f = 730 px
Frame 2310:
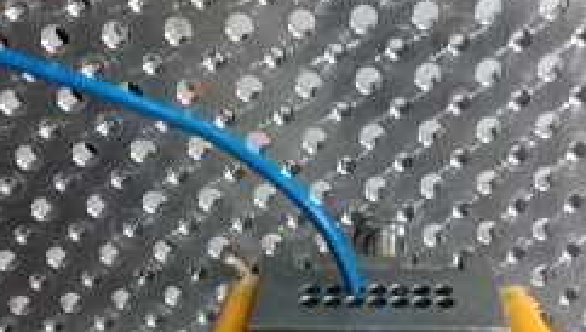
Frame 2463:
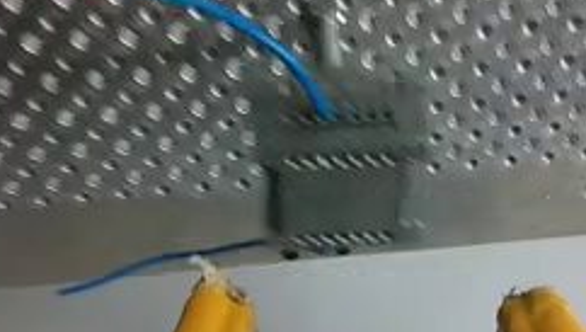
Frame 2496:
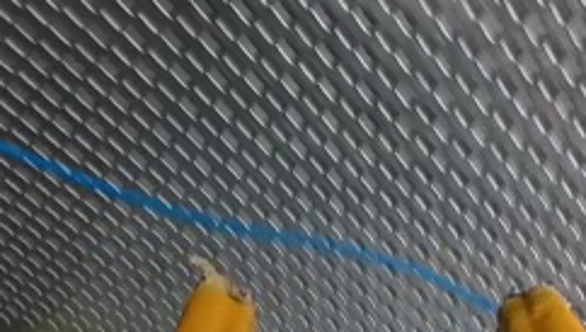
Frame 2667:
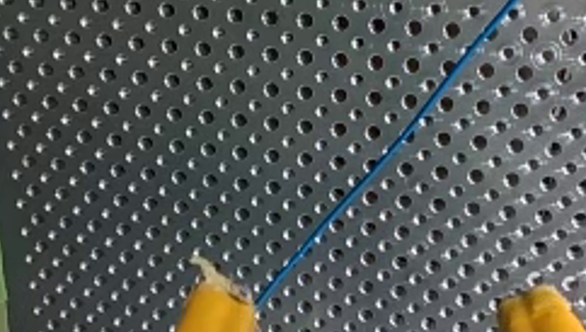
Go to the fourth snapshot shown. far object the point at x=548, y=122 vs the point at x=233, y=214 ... point at x=233, y=214
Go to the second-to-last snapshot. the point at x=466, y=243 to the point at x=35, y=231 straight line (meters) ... 0.290
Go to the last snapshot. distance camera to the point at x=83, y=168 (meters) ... 0.476
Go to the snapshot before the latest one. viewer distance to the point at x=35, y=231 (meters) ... 0.514
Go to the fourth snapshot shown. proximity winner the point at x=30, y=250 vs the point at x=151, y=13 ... point at x=151, y=13
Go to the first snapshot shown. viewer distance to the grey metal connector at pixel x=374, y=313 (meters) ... 0.125
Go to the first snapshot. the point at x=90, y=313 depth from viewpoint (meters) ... 0.292
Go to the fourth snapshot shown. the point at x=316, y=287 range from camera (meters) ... 0.456
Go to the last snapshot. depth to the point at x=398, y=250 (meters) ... 0.431
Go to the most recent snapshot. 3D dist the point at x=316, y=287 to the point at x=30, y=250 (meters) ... 0.197
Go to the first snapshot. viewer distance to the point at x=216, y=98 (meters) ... 0.252
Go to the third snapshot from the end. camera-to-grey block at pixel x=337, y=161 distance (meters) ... 0.369
